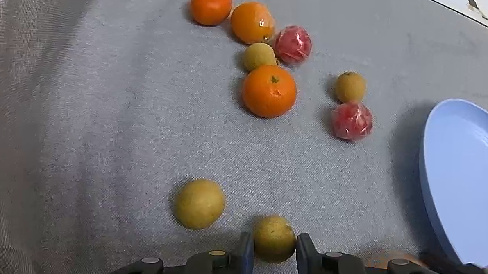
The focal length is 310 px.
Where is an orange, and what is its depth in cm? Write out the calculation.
Location: (268, 88)
Edges: (242, 90), (296, 92)
Span in pixels = √((296 - 242)² + (92 - 90)²) = 54 px
Actual span ≈ 3.7 cm
Depth = focal length · actual span / span in pixels = 310 · 3.7 / 54 = 21.2 cm
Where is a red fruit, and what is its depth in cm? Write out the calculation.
Location: (352, 117)
Edges: (352, 102), (352, 140)
Span in pixels = 140 - 102 = 38 px
Actual span ≈ 2.9 cm
Depth = focal length · actual span / span in pixels = 310 · 2.9 / 38 = 23.7 cm
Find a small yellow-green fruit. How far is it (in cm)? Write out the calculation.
Location: (200, 199)
Edges: (180, 222), (218, 184)
Span in pixels = √((218 - 180)² + (222 - 184)²) = 54 px
Actual span ≈ 3.1 cm
Depth = focal length · actual span / span in pixels = 310 · 3.1 / 54 = 17.8 cm
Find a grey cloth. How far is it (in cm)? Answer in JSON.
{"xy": [95, 99], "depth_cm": 18.5}
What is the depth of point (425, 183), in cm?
20.8
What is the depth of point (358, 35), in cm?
30.3
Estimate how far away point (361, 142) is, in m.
0.24
